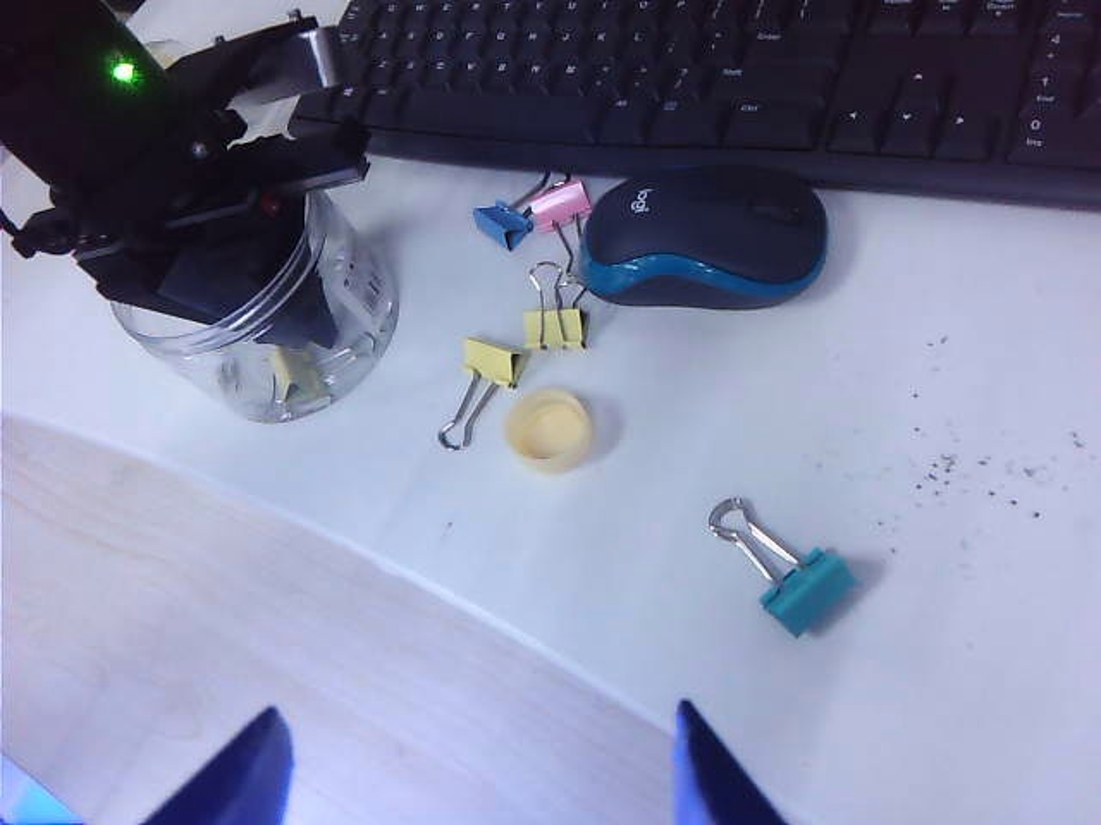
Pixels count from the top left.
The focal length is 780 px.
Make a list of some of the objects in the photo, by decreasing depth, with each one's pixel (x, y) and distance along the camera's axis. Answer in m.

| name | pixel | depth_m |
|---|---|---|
| teal binder clip | [499, 222] | 0.362 |
| pink binder clip | [561, 203] | 0.356 |
| yellow binder clip | [563, 327] | 0.324 |
| yellow binder clip | [501, 366] | 0.323 |
| beige round cap | [551, 430] | 0.304 |
| black keyboard | [972, 98] | 0.295 |
| black computer mouse | [716, 238] | 0.291 |
| teal binder clip | [814, 585] | 0.238 |

